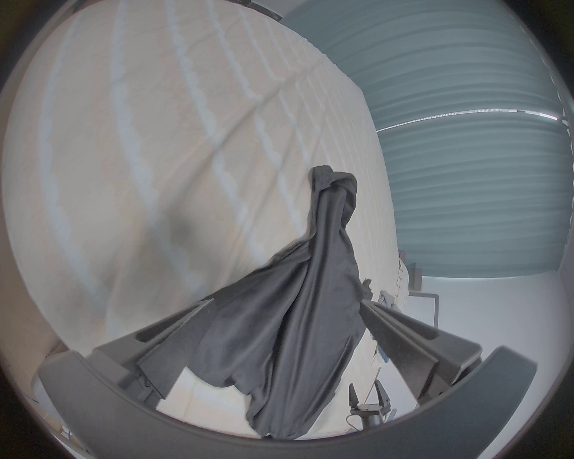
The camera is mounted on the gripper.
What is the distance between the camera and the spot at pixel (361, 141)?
Depth: 52 cm.
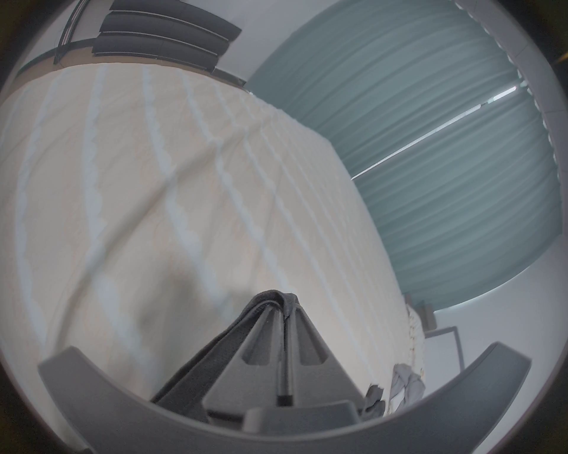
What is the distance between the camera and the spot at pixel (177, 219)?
Depth: 12 cm.
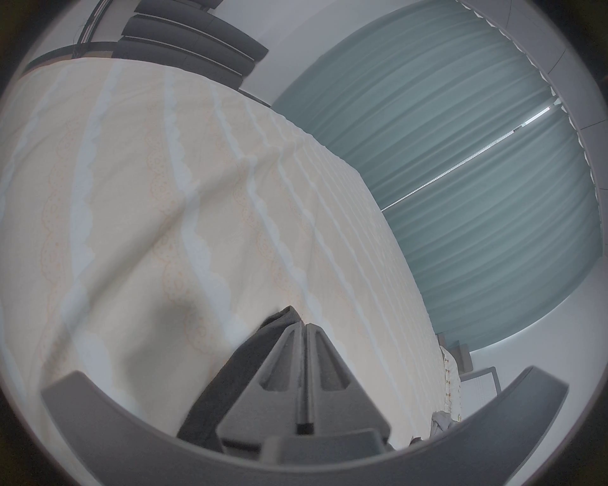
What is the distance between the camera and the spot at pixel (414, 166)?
Depth: 103 cm.
